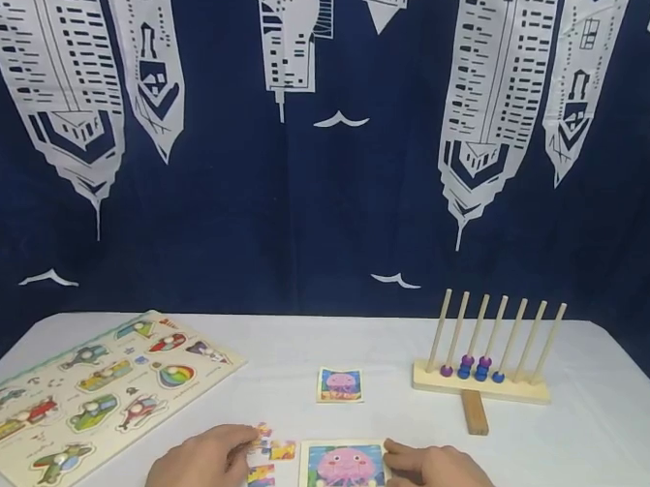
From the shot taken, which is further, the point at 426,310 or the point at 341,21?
the point at 426,310

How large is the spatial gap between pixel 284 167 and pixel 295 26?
0.203 metres

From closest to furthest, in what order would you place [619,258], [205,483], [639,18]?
[205,483] → [639,18] → [619,258]

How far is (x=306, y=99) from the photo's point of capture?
64.8 cm

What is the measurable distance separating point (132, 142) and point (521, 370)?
66.9cm

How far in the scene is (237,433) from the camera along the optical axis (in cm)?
55.3

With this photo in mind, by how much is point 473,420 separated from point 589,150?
0.474 metres

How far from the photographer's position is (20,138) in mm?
677

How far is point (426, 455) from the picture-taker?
48.6 centimetres

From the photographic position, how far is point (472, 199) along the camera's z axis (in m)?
0.708

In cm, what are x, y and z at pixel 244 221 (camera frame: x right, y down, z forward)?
(-12.1, -3.6, 73.5)

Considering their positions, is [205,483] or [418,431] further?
[418,431]

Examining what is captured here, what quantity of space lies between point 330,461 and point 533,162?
532 millimetres

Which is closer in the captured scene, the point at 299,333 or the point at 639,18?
the point at 639,18

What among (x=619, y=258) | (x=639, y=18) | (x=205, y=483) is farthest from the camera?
(x=619, y=258)

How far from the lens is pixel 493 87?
0.600m

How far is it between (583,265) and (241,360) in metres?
0.599

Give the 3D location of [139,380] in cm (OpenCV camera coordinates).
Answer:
(-25.7, 21.4, 68.5)

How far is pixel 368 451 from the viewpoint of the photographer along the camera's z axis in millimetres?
574

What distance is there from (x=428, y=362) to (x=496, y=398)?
11.4cm

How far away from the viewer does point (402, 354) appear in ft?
2.445

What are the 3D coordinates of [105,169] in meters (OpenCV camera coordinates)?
(-0.308, -0.116, 0.709)

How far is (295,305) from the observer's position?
822 mm
